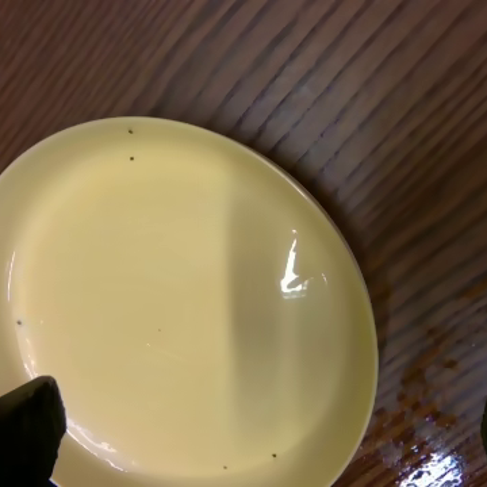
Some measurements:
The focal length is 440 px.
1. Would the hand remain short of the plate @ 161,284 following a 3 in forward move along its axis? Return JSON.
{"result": true}
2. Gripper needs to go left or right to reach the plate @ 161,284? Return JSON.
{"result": "left"}
